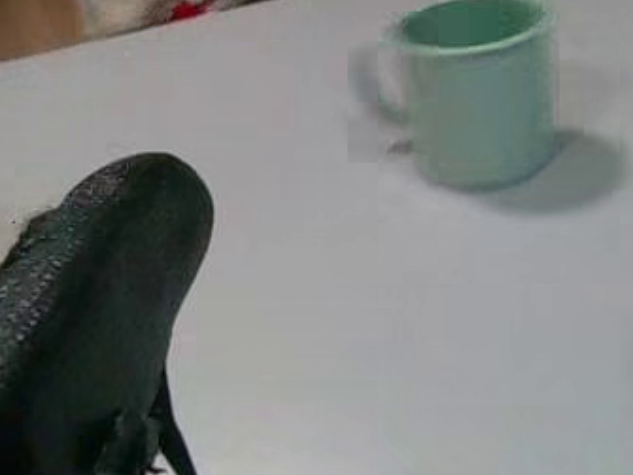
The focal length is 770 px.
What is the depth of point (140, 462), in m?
0.078
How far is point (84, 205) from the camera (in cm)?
8.0
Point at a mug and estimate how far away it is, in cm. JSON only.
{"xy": [477, 55], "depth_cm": 35.7}
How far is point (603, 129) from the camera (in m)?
0.432
